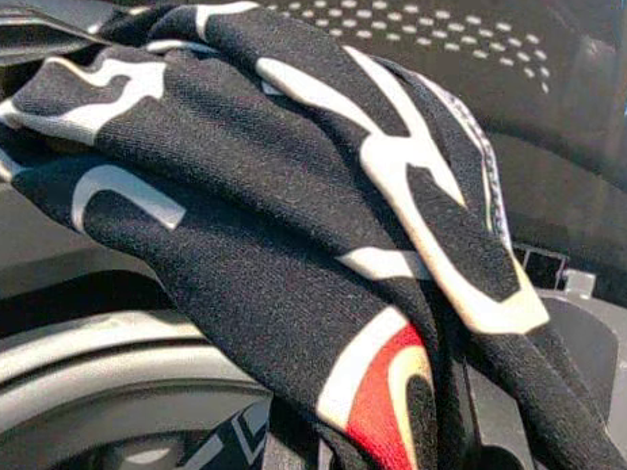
Question: Distance of the garment seen at (276, 191) from the lens in inches? Format: JSON
Answer: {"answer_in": 2.9}

Question: For this photo, is the surface at (587, 30) or the surface at (362, 346) closer to the camera? Format: JSON
Answer: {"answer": "surface at (362, 346)"}

Question: The surface at (481, 239) — depth in inches? Format: JSON
Answer: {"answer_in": 2.9}

Question: Which lies at the greater depth: the surface at (271, 255) or the surface at (541, 224)? Format: JSON
Answer: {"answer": "surface at (541, 224)"}

Question: Estimate the distance that separates the surface at (379, 67) and the garment seen at (276, 191). (in inches) Format: JSON
Answer: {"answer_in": 1.2}

Question: Next, the distance between the surface at (271, 255) and the surface at (587, 30). (in inches) Format: JSON
Answer: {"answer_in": 11.5}

